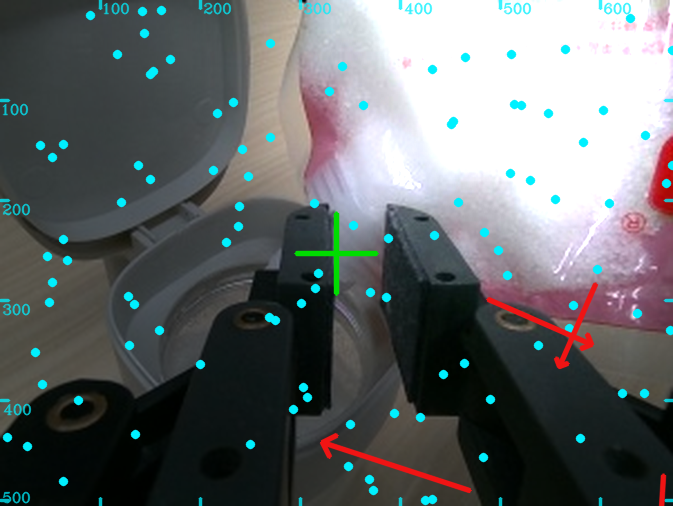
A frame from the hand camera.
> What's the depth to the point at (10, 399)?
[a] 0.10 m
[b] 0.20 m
b
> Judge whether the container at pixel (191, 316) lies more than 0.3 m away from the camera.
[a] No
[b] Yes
a
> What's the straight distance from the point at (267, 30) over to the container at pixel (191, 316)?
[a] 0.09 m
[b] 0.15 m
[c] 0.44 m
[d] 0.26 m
c
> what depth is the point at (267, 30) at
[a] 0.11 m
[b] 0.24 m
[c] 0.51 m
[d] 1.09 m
c
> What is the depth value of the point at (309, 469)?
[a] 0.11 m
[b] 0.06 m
a
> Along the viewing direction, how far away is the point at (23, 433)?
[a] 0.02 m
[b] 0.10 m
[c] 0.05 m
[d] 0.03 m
c
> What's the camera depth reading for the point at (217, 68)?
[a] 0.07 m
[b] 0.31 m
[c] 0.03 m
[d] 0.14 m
d
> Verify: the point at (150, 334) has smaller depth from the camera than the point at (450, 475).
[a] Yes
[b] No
a
